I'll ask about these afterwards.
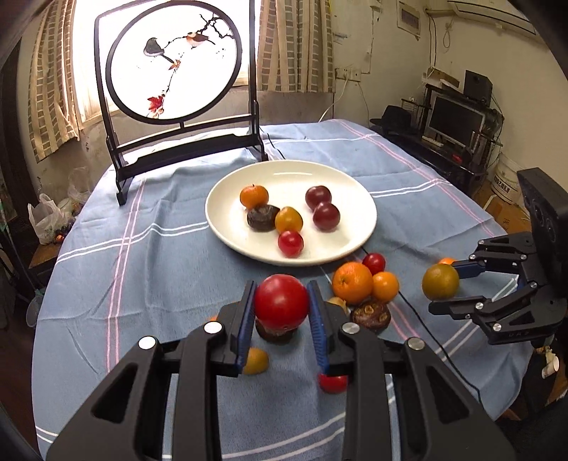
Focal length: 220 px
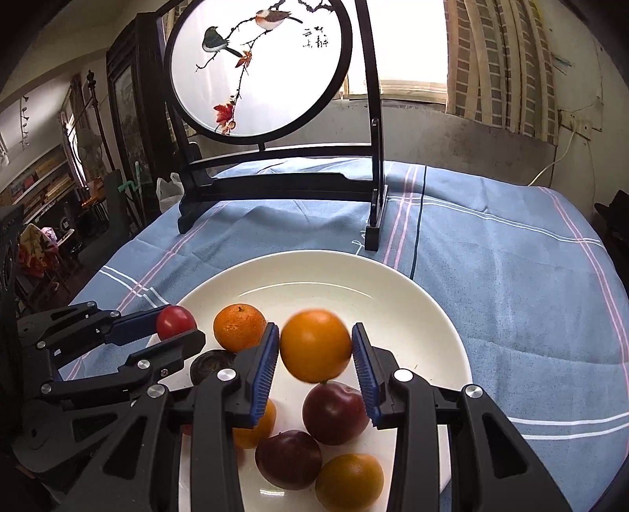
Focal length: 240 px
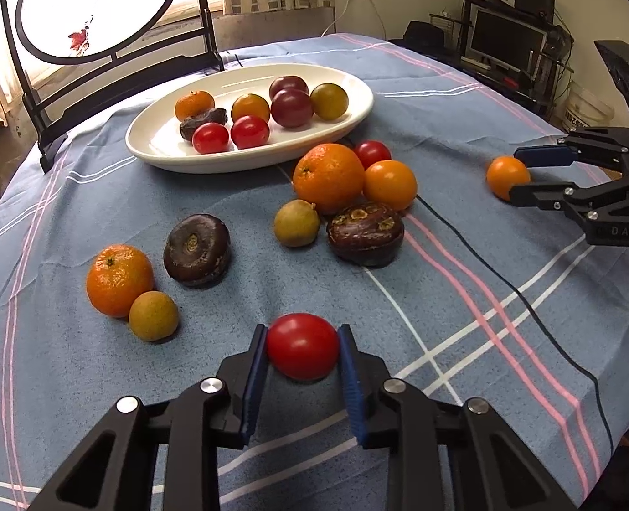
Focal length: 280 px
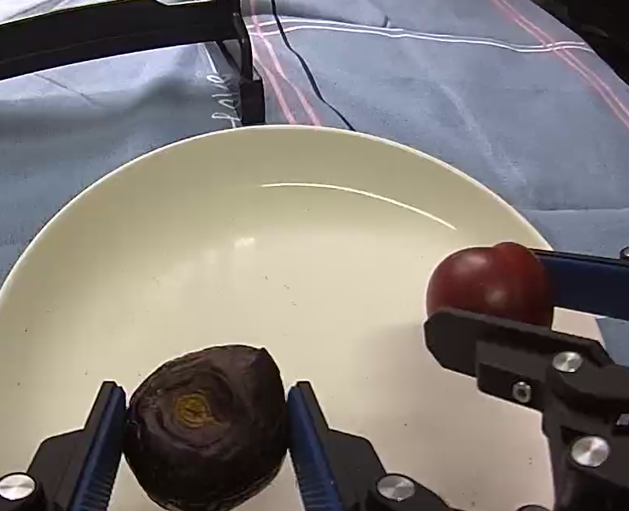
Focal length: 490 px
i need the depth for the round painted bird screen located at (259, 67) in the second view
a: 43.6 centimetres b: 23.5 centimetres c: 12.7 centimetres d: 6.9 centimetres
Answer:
b
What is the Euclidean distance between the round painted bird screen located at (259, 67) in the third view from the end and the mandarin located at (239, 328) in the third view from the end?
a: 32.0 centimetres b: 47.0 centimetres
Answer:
a
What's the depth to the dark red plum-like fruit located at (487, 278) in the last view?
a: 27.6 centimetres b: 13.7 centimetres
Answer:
b
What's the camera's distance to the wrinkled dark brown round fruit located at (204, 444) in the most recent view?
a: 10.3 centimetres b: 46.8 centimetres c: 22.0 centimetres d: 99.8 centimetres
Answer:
a
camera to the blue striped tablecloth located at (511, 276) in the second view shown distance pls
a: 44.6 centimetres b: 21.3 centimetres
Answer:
b
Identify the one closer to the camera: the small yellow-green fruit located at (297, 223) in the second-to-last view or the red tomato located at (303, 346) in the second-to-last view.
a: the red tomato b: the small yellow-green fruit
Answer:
a
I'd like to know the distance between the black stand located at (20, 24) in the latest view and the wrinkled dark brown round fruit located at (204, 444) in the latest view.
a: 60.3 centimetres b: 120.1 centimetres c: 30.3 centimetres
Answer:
c
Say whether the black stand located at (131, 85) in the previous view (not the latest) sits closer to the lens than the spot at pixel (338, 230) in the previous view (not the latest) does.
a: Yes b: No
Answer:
b
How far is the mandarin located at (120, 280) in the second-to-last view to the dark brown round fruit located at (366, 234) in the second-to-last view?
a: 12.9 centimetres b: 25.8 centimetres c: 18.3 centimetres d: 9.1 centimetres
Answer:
a
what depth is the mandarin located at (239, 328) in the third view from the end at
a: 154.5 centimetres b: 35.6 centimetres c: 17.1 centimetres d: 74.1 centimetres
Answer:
c
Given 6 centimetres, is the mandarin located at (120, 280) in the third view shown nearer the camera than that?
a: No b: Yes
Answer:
a
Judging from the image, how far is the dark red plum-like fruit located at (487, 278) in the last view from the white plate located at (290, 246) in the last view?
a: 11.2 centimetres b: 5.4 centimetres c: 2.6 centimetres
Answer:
a
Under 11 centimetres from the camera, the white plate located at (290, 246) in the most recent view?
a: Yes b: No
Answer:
b
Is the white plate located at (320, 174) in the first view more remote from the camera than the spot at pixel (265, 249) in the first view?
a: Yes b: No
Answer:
a
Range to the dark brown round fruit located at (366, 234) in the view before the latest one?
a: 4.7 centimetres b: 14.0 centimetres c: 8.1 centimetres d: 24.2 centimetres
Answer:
b
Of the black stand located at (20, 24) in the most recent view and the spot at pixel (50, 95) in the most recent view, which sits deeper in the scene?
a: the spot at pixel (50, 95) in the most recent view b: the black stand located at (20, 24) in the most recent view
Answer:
a
